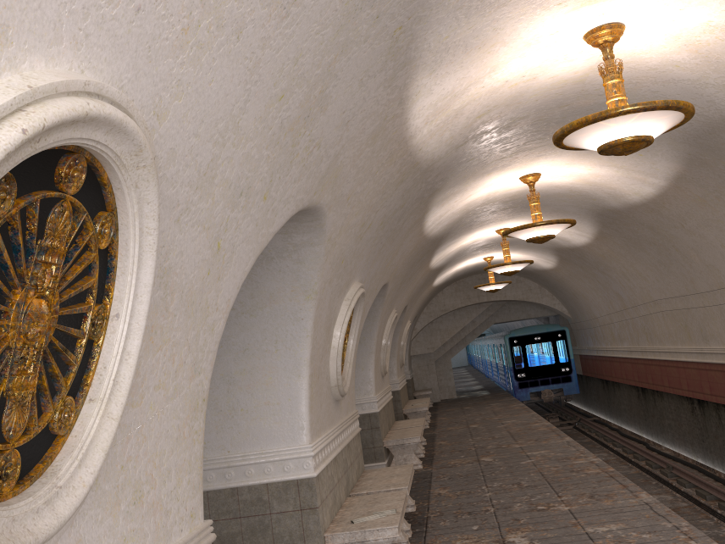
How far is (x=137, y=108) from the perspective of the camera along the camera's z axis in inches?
80.5

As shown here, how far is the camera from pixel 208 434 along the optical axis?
245 inches

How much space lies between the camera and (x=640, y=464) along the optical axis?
15.2 m

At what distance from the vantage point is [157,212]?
7.57ft

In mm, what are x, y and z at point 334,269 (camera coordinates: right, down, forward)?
(-231, -19, 6308)

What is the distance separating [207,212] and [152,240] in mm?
684

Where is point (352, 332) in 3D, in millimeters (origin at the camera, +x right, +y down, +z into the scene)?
(-107, 665, 8293)

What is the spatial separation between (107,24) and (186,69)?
0.49 m

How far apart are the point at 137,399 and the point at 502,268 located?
12.5 m

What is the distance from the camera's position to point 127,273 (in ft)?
7.66

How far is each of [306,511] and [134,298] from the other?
4141mm

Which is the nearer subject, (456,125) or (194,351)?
(194,351)

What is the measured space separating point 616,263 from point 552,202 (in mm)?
3518

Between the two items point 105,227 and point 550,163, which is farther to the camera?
point 550,163

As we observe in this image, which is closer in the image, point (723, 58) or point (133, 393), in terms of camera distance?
point (133, 393)

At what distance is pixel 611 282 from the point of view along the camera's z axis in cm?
1676

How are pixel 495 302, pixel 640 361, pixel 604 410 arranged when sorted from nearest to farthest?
pixel 640 361 → pixel 604 410 → pixel 495 302

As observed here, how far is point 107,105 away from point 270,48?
1123 millimetres

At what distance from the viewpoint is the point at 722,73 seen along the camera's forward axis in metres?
6.25

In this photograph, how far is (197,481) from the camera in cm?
338

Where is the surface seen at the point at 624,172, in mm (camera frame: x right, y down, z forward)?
(3462, -1315, 9834)

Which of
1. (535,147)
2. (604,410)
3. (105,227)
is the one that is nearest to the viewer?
(105,227)

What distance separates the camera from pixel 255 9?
8.38 ft
